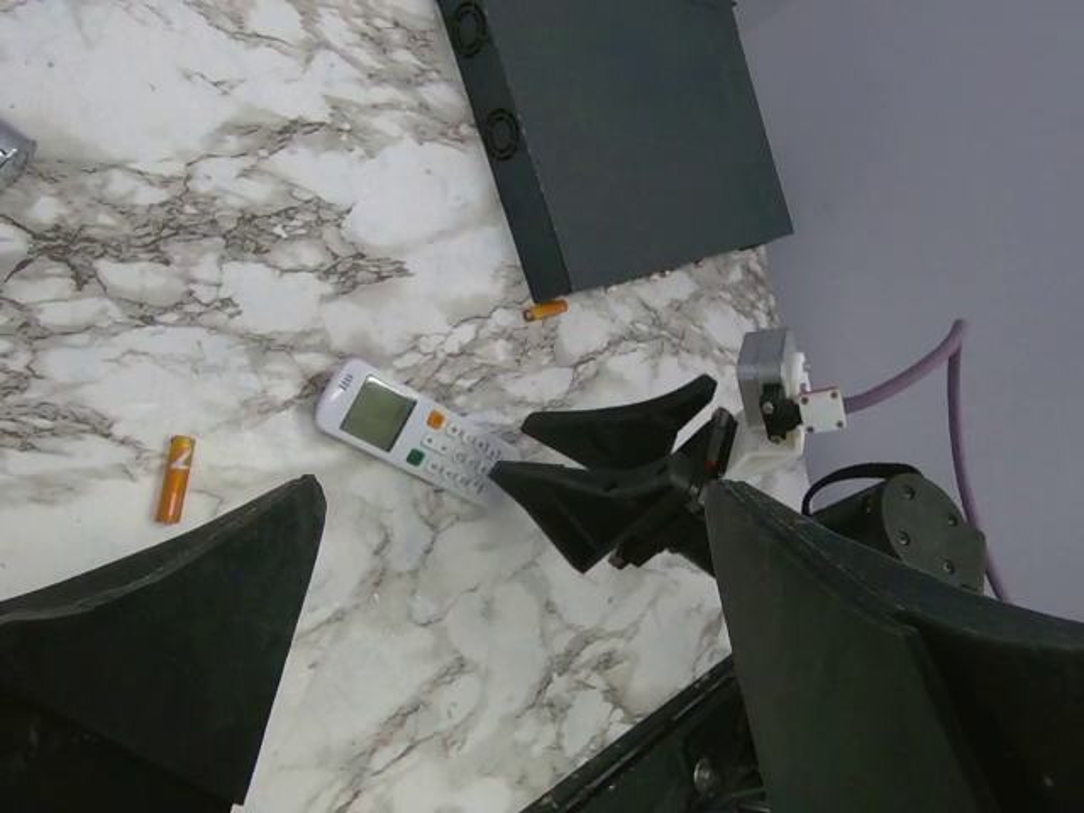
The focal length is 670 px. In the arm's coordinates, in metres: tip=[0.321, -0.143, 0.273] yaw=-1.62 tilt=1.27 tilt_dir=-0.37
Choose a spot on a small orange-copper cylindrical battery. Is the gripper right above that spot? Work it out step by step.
Small orange-copper cylindrical battery: at (182, 447)
Going straight down, the gripper lands at: (168, 546)
Error right in the picture ≈ -0.003 m
Error up in the picture ≈ 0.047 m
Picture right, in the arm's axes = (cos(yaw), sin(yaw)) = (cos(-1.62), sin(-1.62)) = (-0.049, -0.999)
Picture up, in the arm's axes = (-sin(yaw), cos(yaw)) = (0.999, -0.049)
Move = error right × picture right + error up × picture up = -0.003 × (-0.049, -0.999) + 0.047 × (0.999, -0.049) = (0.047, 0.001) m
Goal = tip + move = (0.321, -0.143) + (0.047, 0.001) = (0.368, -0.142) m
Distance to move = √(0.047² + 0.001²) = 0.047 m
Lined up (within 0.02 m)? 0.047 ≥ 0.02, so no
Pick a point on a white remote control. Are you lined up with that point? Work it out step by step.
White remote control: at (366, 410)
Going straight down, the gripper lands at: (168, 546)
Error right in the picture ≈ 0.094 m
Error up in the picture ≈ 0.084 m
Picture right, in the arm's axes = (cos(yaw), sin(yaw)) = (cos(-1.62), sin(-1.62)) = (-0.049, -0.999)
Picture up, in the arm's axes = (-sin(yaw), cos(yaw)) = (0.999, -0.049)
Move = error right × picture right + error up × picture up = 0.094 × (-0.049, -0.999) + 0.084 × (0.999, -0.049) = (0.079, -0.098) m
Goal = tip + move = (0.321, -0.143) + (0.079, -0.098) = (0.400, -0.241) m
Distance to move = √(0.079² + (-0.098)²) = 0.126 m
Lined up (within 0.02 m)? 0.126 ≥ 0.02, so no
